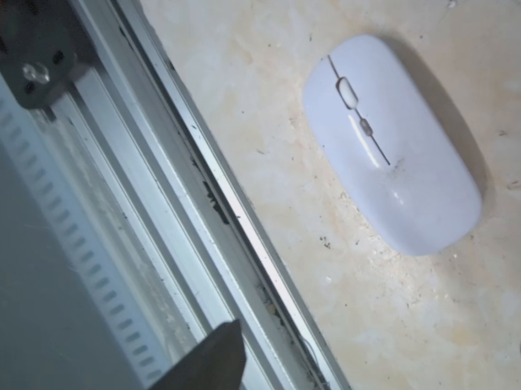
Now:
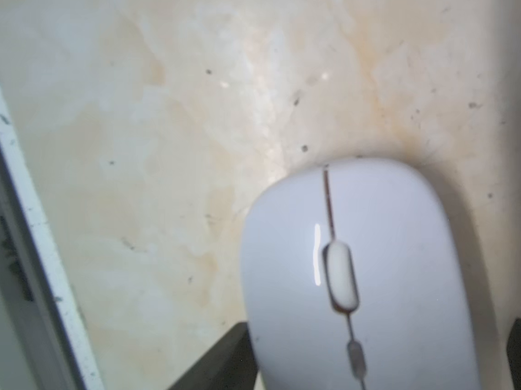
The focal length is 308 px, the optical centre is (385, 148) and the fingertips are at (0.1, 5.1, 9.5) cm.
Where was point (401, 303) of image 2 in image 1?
[380, 93]
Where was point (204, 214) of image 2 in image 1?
[288, 119]
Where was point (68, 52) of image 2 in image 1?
[212, 67]
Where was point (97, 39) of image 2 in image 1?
[222, 55]
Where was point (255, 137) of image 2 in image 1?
[298, 66]
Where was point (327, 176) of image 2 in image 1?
[332, 60]
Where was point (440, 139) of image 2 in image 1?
[383, 20]
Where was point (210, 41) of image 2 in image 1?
[266, 30]
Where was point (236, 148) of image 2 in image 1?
[291, 76]
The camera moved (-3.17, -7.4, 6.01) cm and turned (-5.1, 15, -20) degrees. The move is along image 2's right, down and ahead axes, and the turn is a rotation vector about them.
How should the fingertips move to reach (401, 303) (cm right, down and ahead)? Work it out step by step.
Match in image 1: (380, 93)
Lens distortion: small
Without the rotation = (380, 93) rotated by (5.1, -15, 20) degrees = (323, 50)
Parallax in y = 50 - 303 = -253 px
Pixels from centre = 50 - 148 = -98 px
Depth = (focal length * move down - pixels from centre * move ahead) / parallax = (308 * (-7.4) - (-98) * 6.01) / (-253) = (-2279.2 - (-588.98)) / (-253) = -1690.22 / (-253) = 6.7 cm
Right of the camera: about 0.3 cm
Down from the camera: about 3.1 cm
From the fingertips = (right, down, depth) - fingertips = (0.3, 3.1, 6.7) - (0.1, 5.1, 9.5) = (0.2, -2.0, -2.8) cm
If I closed now, would that point be between the fingertips? no
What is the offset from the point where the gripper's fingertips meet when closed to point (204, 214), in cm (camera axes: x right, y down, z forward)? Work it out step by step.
Match in image 1: (288, 119)
Lens distortion: small
Without the rotation = (288, 119) rotated by (5.1, -15, 20) degrees = (212, 35)
Parallax in y = 35 - 214 = -179 px
Pixels from centre = 35 - 148 = -113 px
Depth = (focal length * move down - pixels from centre * move ahead) / parallax = (308 * (-7.4) - (-113) * 6.01) / (-179) = (-2279.2 - (-679.13)) / (-179) = -1600.07 / (-179) = 8.9 cm
Right of the camera = (x - centre x) * depth / focal length = (204 - 385) * 8.9 / 308 = -5.2 cm
Down from the camera = (y - centre y) * depth / focal length = (214 - 148) * 8.9 / 308 = 1.9 cm
From the fingertips = (right, down, depth) - fingertips = (-5.2, 1.9, 8.9) - (0.1, 5.1, 9.5) = (-5.3, -3.2, -0.6) cm
If I closed now, would that point be between the fingertips? no
